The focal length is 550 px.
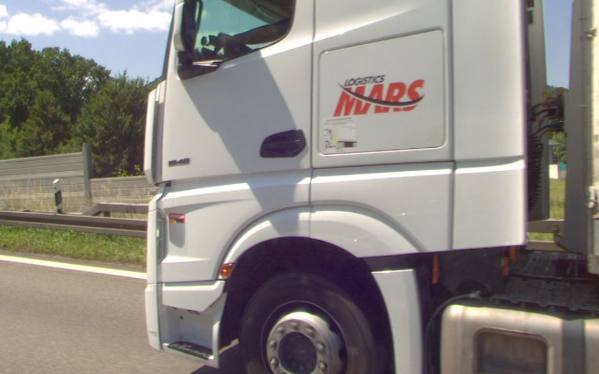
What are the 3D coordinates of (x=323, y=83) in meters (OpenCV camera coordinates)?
(0.13, -0.58, 3.18)

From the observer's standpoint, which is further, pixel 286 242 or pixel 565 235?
pixel 286 242

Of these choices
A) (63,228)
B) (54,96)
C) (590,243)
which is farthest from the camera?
(54,96)

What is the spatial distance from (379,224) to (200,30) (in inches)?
66.2

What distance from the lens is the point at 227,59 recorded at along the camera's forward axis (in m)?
3.45

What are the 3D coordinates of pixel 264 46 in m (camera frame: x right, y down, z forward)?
(-0.22, -0.85, 3.41)

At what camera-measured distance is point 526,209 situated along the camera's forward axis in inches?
108

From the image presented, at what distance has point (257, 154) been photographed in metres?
3.40

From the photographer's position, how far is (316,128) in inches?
125

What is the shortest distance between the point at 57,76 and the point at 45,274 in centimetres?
5528

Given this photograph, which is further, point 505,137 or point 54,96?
point 54,96

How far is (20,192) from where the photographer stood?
47.4 ft

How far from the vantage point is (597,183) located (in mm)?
3737

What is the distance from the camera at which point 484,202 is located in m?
2.81

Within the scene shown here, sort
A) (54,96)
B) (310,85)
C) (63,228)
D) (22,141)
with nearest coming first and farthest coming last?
(310,85)
(63,228)
(22,141)
(54,96)

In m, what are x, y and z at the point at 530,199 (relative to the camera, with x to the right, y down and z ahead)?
(1.10, 0.06, 2.74)

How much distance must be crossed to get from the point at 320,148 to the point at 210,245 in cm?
96

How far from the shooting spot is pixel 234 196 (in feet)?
11.4

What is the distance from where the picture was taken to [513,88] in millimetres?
2775

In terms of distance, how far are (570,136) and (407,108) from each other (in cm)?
78

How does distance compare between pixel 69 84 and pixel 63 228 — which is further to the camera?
pixel 69 84

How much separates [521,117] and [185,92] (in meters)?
2.08

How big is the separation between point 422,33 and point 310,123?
0.77 meters
